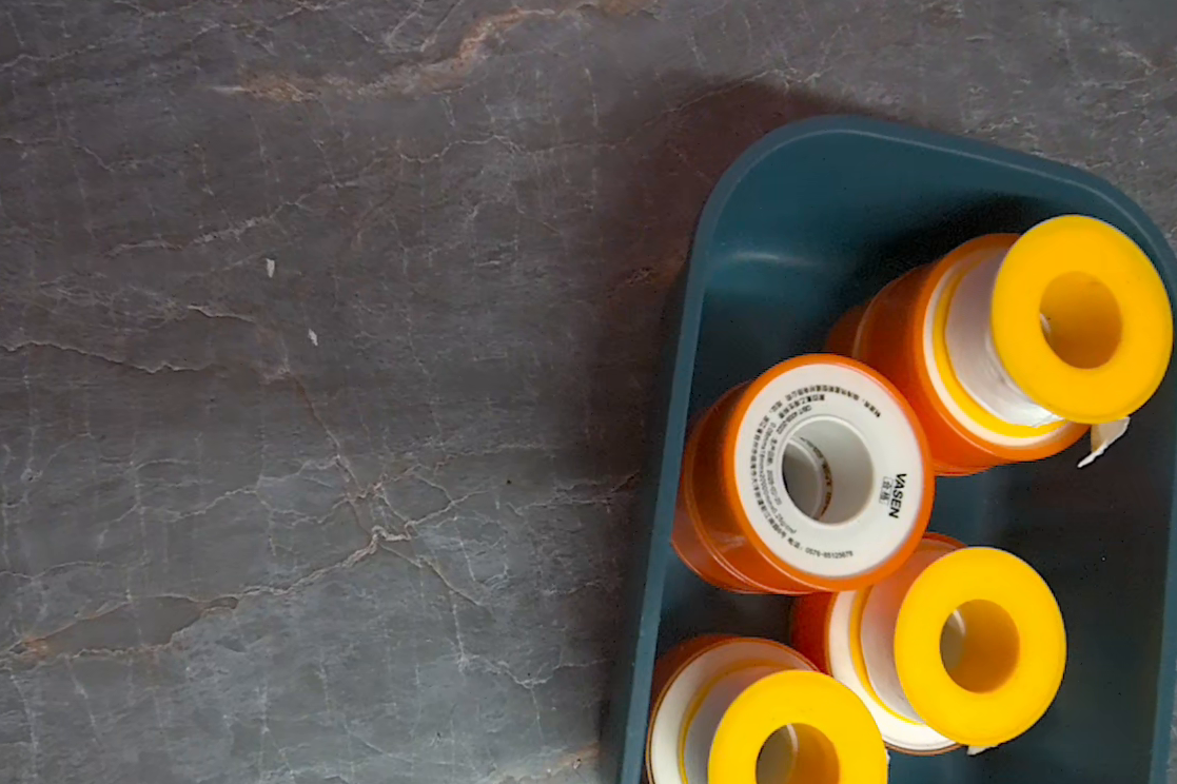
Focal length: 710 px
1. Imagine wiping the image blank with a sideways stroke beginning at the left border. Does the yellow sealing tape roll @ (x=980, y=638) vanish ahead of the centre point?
no
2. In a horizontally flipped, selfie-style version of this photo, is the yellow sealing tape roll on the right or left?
left
